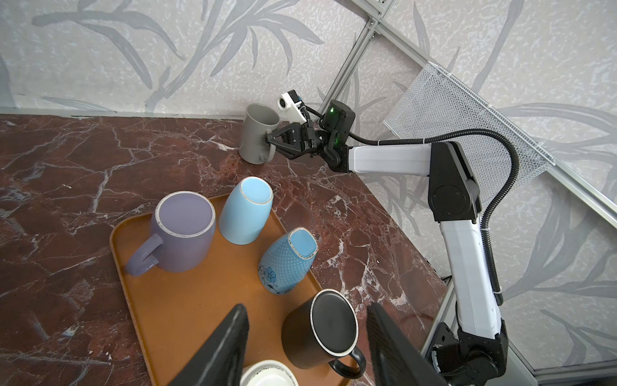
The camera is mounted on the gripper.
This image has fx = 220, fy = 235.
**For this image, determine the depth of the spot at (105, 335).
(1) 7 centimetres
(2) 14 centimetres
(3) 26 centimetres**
3

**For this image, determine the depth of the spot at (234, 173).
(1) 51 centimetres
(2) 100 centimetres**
1

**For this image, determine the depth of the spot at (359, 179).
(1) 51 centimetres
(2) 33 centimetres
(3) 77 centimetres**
3

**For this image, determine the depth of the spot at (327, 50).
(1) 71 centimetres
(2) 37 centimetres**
1

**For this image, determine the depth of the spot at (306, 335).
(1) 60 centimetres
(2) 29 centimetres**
2

